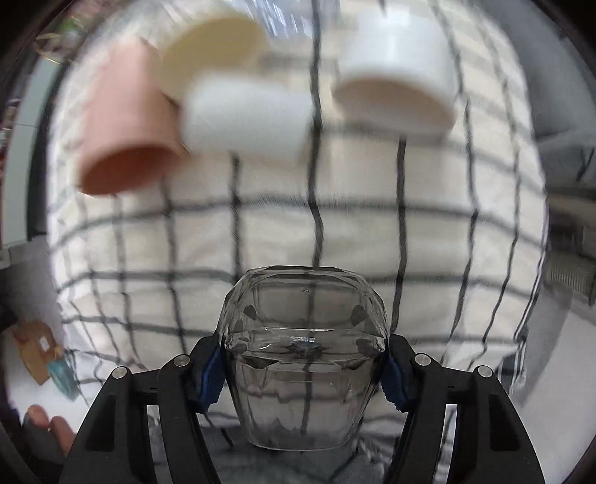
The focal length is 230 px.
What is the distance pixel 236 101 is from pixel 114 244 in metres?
0.160

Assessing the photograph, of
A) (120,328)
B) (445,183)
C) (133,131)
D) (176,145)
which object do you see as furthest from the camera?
(120,328)

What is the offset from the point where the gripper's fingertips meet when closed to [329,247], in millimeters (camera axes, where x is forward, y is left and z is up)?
(10, -16, 42)

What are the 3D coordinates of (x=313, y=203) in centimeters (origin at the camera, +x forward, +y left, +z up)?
(13.4, -0.7, 3.1)

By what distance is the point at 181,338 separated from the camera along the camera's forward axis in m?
0.162

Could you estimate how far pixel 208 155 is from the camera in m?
0.131

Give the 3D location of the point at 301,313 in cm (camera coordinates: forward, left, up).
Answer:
(8.9, 0.0, -2.3)

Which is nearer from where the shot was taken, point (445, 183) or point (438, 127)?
point (438, 127)

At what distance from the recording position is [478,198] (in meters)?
0.123

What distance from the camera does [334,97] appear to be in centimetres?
11.2

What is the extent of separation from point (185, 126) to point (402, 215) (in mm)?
133

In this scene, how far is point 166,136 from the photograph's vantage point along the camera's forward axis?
8.4 cm

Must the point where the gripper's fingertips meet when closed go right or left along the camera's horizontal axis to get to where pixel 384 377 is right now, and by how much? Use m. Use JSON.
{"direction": "right", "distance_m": 0.034}

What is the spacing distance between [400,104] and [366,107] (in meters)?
0.022

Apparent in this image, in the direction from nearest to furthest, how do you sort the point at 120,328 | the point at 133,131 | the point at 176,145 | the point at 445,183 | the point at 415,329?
the point at 133,131 → the point at 176,145 → the point at 445,183 → the point at 415,329 → the point at 120,328

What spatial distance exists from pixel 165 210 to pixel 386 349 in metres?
0.159

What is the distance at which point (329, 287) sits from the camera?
0.100 m

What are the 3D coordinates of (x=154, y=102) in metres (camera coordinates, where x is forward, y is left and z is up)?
(0.076, 0.072, 0.075)

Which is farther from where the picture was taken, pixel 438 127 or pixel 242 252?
pixel 242 252

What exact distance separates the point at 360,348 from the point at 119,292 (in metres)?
0.203

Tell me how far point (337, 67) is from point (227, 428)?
13.51 inches

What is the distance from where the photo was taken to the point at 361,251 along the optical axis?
0.453 feet

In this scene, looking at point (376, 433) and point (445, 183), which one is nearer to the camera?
point (445, 183)

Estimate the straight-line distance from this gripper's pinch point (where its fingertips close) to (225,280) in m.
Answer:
0.059

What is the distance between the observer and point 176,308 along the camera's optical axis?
0.156m

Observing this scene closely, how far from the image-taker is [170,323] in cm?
16.0

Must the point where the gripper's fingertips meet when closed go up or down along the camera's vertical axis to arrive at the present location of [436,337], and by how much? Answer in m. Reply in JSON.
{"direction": "down", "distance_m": 0.026}
